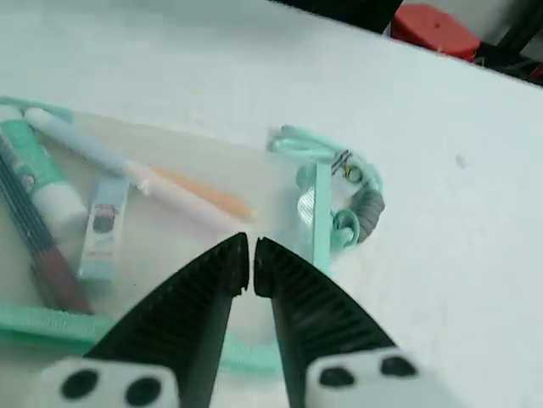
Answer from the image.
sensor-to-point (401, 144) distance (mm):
337
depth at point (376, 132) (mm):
340
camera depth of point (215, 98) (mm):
316
